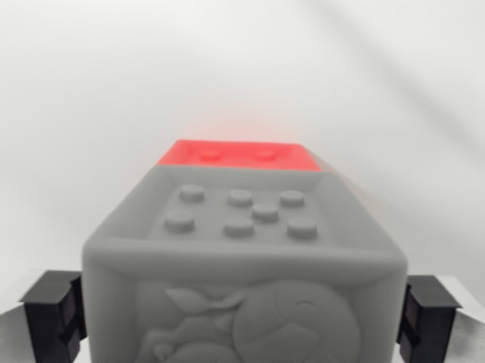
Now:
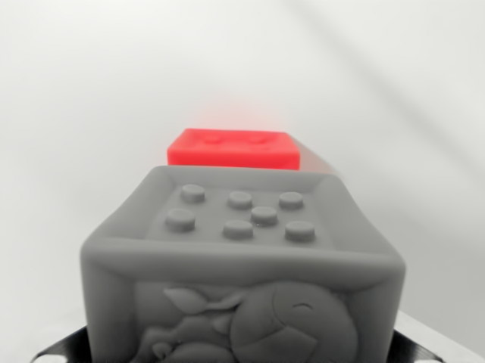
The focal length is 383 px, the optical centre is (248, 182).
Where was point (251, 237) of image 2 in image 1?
moved
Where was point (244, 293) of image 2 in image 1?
moved
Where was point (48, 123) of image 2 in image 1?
[10, 134]
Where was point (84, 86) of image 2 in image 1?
[52, 88]
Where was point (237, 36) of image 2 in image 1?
[243, 25]
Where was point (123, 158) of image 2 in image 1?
[103, 176]
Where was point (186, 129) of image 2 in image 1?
[179, 141]
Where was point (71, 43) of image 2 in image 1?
[35, 34]
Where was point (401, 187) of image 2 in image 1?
[444, 211]
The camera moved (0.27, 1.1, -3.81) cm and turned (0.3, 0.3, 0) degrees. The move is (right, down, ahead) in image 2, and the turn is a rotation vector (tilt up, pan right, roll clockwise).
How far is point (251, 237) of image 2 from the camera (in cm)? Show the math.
Same point in image 1: it moved, so can't triangulate
Depth by eye ≈ 7.5 cm
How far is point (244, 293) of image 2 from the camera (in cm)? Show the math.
Same point in image 1: it moved, so can't triangulate
Depth by eye ≈ 6.9 cm
